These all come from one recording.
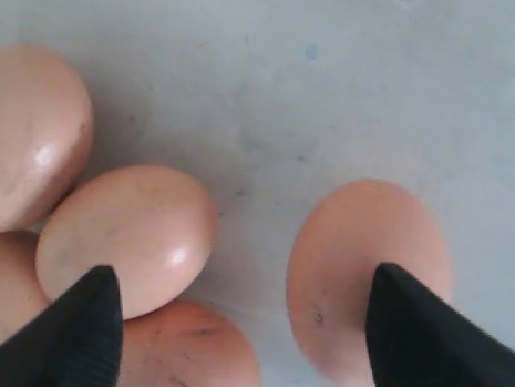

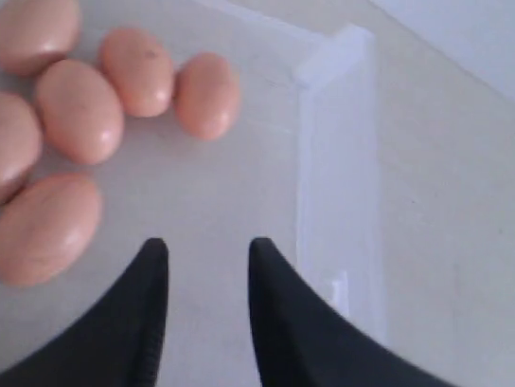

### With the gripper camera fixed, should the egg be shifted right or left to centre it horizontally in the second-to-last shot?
Left

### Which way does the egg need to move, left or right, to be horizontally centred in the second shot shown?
Right

